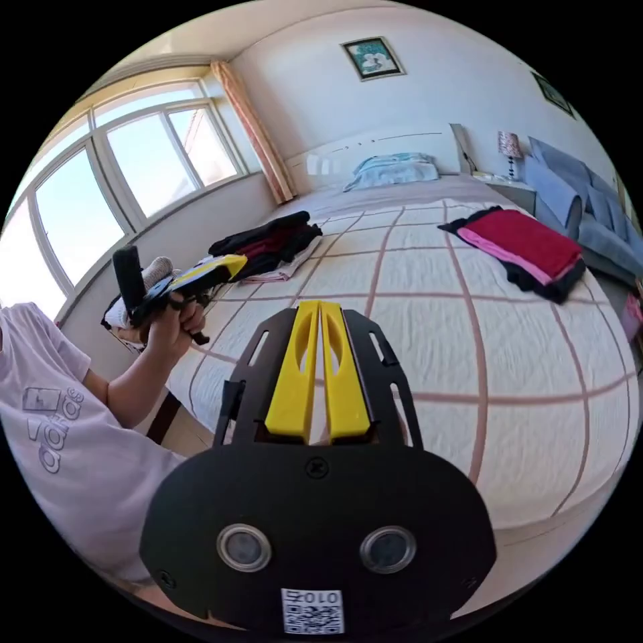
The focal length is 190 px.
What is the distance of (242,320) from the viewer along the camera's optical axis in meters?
0.48

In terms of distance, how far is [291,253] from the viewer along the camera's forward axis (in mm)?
530

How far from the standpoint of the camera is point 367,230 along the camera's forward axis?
2.033ft

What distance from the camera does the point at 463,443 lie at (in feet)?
0.48

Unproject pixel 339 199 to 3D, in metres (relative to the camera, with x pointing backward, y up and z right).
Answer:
(-1.216, 0.956, 0.144)

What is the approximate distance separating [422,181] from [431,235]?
1.15m

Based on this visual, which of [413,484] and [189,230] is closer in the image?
[413,484]

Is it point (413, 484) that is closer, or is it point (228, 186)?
point (413, 484)

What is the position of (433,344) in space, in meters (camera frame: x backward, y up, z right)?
(-0.245, -0.026, 0.166)

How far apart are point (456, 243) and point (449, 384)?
407 mm

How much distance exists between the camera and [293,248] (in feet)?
1.76

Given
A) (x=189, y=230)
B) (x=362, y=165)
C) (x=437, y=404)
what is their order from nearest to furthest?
(x=437, y=404)
(x=189, y=230)
(x=362, y=165)

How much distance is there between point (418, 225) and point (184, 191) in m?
2.00

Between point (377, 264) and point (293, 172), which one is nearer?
point (377, 264)

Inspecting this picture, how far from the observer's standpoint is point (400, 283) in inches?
14.26

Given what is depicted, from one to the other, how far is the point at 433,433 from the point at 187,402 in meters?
0.55

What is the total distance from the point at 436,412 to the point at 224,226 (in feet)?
6.18

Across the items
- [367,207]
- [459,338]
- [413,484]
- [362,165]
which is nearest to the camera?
[413,484]

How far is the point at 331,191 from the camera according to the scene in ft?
5.08

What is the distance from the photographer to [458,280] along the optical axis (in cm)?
31.1

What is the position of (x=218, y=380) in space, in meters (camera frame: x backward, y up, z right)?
(-0.359, -0.115, -0.220)

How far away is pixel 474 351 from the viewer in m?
0.21

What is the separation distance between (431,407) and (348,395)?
0.613 feet
